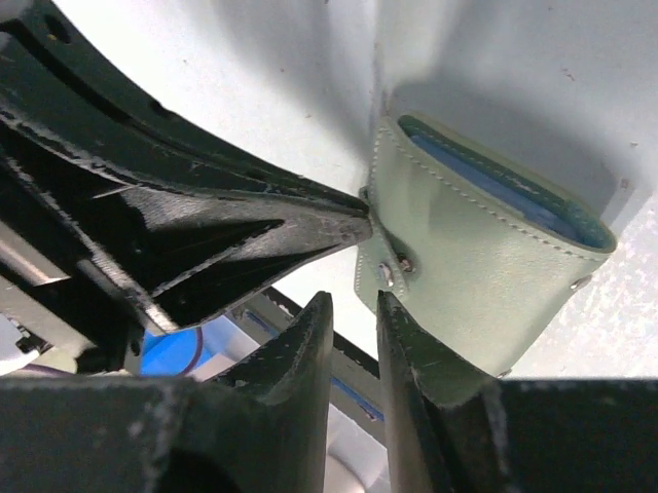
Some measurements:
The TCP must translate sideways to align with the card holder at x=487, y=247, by 40 mm to the right.
